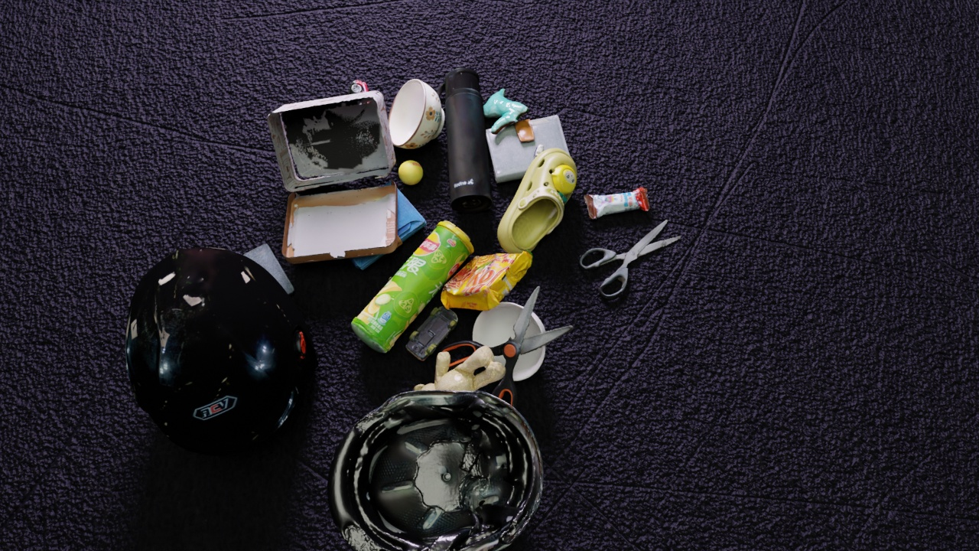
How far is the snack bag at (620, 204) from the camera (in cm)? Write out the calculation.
Opposite edges: (587, 207), (648, 199)
Real size across the view ≈ 10.0 cm
Size in pixels = √((648 − 587)² + (207 − 199)²) = 62 px
Focal length ≈ 700 px
Depth = focal length × real size ÷ size in pixels = 700 × 10.0 ÷ 62 = 112.9 cm
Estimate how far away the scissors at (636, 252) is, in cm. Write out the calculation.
Opposite edges: (601, 296), (679, 236)
Real size across the view ≈ 15.6 cm
Size in pixels = √((679 − 601)² + (296 − 236)²) = 98 px
Depth = focal length × real size ÷ size in pixels = 700 × 15.6 ÷ 98 = 111.4 cm
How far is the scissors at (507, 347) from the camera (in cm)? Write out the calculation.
Opposite edges: (572, 326), (508, 404)
Real size across the view ≈ 14.5 cm
Size in pixels = √((572 − 508)² + (404 − 326)²) = 101 px
Depth = focal length × real size ÷ size in pixels = 700 × 14.5 ÷ 101 = 100.5 cm
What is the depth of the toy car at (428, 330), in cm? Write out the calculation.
Opposite edges: (451, 310), (412, 355)
Real size across the view ≈ 9.0 cm
Size in pixels = √((451 − 412)² + (355 − 310)²) = 60 px
Depth = focal length × real size ÷ size in pixels = 700 × 9.0 ÷ 60 = 105.0 cm
